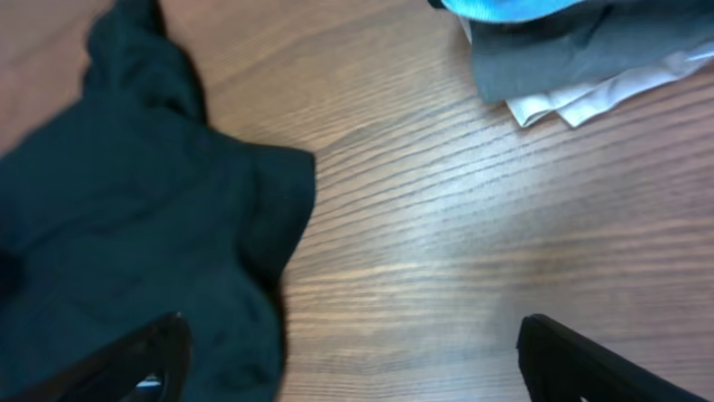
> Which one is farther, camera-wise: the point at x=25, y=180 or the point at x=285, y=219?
the point at x=25, y=180
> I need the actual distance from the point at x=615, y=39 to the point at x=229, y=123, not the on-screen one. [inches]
12.6 inches
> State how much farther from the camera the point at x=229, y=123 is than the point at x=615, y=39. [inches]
7.2 inches
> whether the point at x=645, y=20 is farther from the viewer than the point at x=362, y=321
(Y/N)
N
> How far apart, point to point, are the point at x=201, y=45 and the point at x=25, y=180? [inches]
14.0 inches
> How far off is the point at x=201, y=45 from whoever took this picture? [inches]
15.1 inches
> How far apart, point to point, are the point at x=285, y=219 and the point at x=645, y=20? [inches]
11.1 inches
